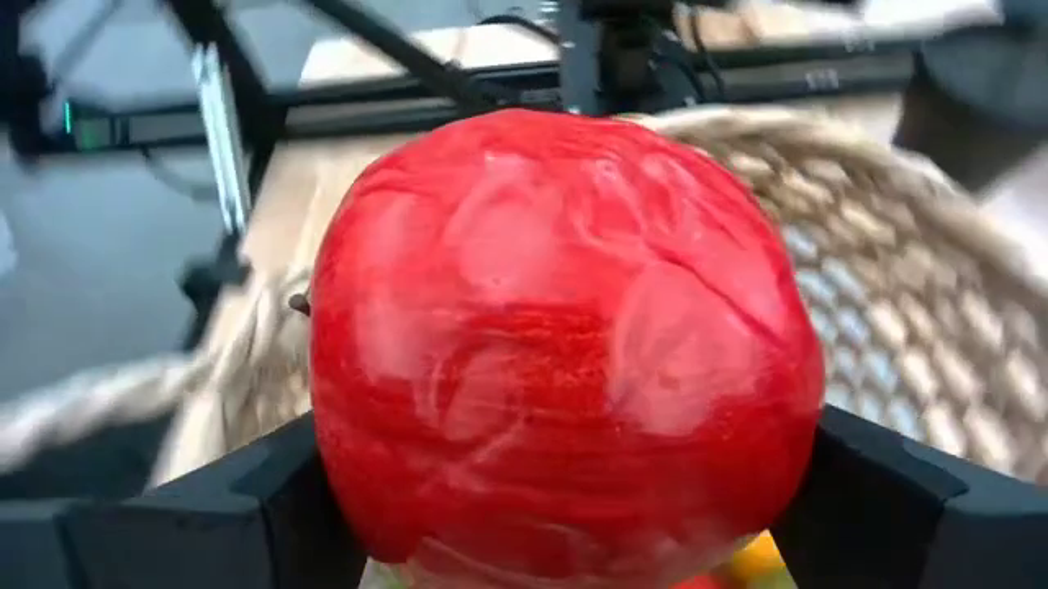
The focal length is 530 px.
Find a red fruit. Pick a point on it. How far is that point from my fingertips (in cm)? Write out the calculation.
Where the fingertips would meet: pixel (571, 388), depth ≈ 10.9 cm
Red fruit: pixel (565, 352), depth ≈ 6.1 cm
Forward = object depth − fingertip depth = 6.1 − 10.9 = -4.8 cm
Right of the fingertips ≈ -0.5 cm
Down from the fingertips ≈ -1.2 cm
Distance = √(forward² + right² + down²) = √((-4.8)² + (-0.5)² + (-1.2)²) = 5.0 cm
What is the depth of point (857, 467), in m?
0.070
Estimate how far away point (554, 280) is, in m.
0.062
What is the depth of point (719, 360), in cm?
6.4
